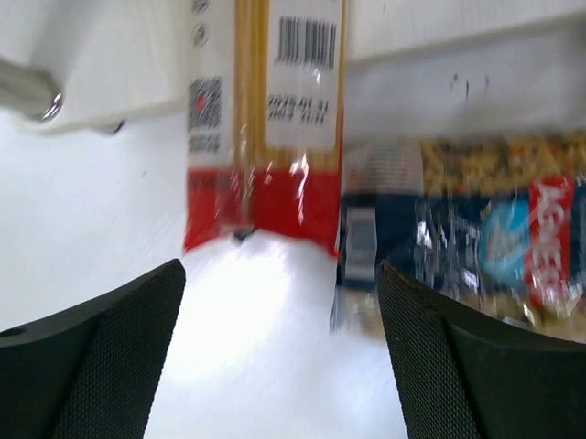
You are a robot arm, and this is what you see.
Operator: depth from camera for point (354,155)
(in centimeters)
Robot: 21.7 cm
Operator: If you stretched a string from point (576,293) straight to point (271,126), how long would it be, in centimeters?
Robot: 18.9 cm
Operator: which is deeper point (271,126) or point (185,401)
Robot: point (185,401)
